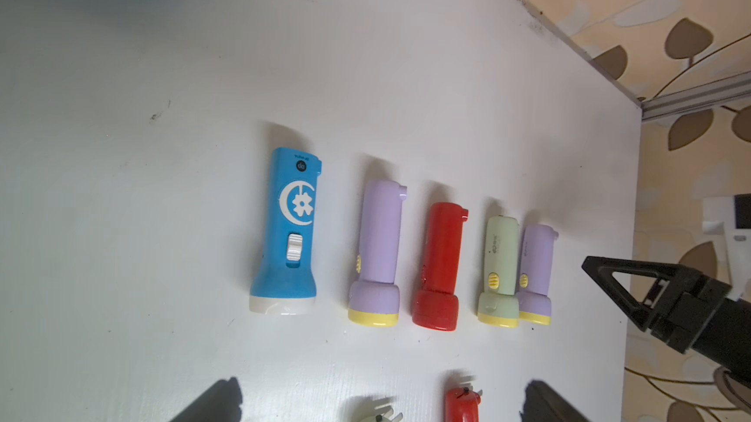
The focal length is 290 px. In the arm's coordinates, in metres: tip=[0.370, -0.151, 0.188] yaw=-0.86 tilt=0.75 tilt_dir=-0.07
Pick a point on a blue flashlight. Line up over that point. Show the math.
Blue flashlight: at (282, 293)
Where the gripper would land: (281, 315)
Error right in the picture ≈ 0.000 m
Error up in the picture ≈ 0.013 m
Picture right, in the arm's axes = (cos(yaw), sin(yaw)) = (cos(-0.86), sin(-0.86)) = (0.652, -0.758)
Picture up, in the arm's axes = (-sin(yaw), cos(yaw)) = (0.758, 0.652)
Move = error right × picture right + error up × picture up = 0.000 × (0.652, -0.758) + 0.013 × (0.758, 0.652) = (0.010, 0.008) m
Goal = tip + move = (0.370, -0.151) + (0.010, 0.008) = (0.380, -0.143) m
Length of the move = √(0.010² + 0.008²) = 0.013 m
Lined up before moving (within 0.02 m)? 0.013 < 0.02, so yes
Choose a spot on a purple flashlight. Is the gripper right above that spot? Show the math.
Purple flashlight: at (375, 293)
Where the gripper would land: (281, 315)
Error right in the picture ≈ 0.077 m
Error up in the picture ≈ 0.006 m
Picture right, in the arm's axes = (cos(yaw), sin(yaw)) = (cos(-0.86), sin(-0.86)) = (0.652, -0.758)
Picture up, in the arm's axes = (-sin(yaw), cos(yaw)) = (0.758, 0.652)
Move = error right × picture right + error up × picture up = 0.077 × (0.652, -0.758) + 0.006 × (0.758, 0.652) = (0.055, -0.054) m
Goal = tip + move = (0.370, -0.151) + (0.055, -0.054) = (0.425, -0.205) m
Length of the move = √(0.055² + (-0.054)²) = 0.077 m
Lined up (within 0.02 m)? 0.077 ≥ 0.02, so no
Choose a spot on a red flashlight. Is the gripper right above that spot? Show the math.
Red flashlight: at (433, 310)
Where the gripper would land: (281, 315)
Error right in the picture ≈ 0.145 m
Error up in the picture ≈ -0.015 m
Picture right, in the arm's axes = (cos(yaw), sin(yaw)) = (cos(-0.86), sin(-0.86)) = (0.652, -0.758)
Picture up, in the arm's axes = (-sin(yaw), cos(yaw)) = (0.758, 0.652)
Move = error right × picture right + error up × picture up = 0.145 × (0.652, -0.758) + (-0.015) × (0.758, 0.652) = (0.083, -0.120) m
Goal = tip + move = (0.370, -0.151) + (0.083, -0.120) = (0.453, -0.271) m
Length of the move = √(0.083² + (-0.120)²) = 0.146 m
Lined up (within 0.02 m)? 0.146 ≥ 0.02, so no
